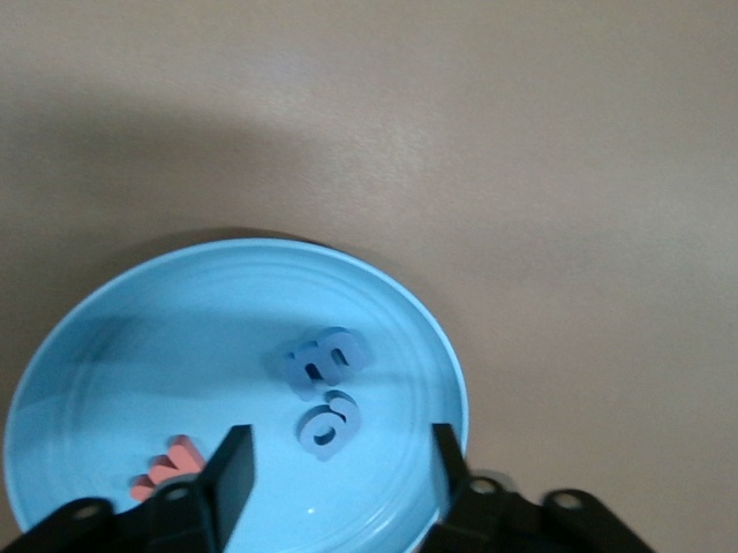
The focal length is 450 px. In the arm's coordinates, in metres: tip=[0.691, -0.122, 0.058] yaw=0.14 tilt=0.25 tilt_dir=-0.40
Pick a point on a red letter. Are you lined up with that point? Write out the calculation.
Red letter: at (165, 468)
Spot straight below the gripper: (324, 377)
Gap right in the picture: about -0.076 m
Gap up in the picture: about -0.038 m
Picture right, in the arm's axes = (cos(yaw), sin(yaw)) = (cos(0.14), sin(0.14)) = (0.990, 0.140)
Picture up, in the arm's axes = (-sin(yaw), cos(yaw)) = (-0.140, 0.990)
Move = gap right * picture right + gap up * picture up = -0.076 * (0.990, 0.140) + (-0.038) * (-0.140, 0.990) = (-0.070, -0.048) m
Goal = tip + move = (0.691, -0.122) + (-0.070, -0.048) = (0.621, -0.170) m
Distance to move = sqrt((-0.070)^2 + (-0.048)^2) = 0.085 m
Lined up (within 0.02 m)? 0.085 >= 0.02, so no
